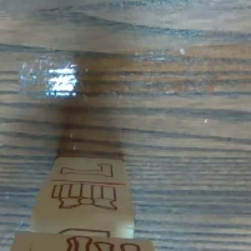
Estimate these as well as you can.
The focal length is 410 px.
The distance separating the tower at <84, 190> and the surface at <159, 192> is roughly 5.5 centimetres.
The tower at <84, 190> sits 13.1 centimetres from the camera.
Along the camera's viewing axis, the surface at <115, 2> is 16.2 centimetres out.
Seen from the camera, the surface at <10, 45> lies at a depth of 16.2 centimetres.
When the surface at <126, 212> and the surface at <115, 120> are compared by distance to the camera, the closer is the surface at <126, 212>.
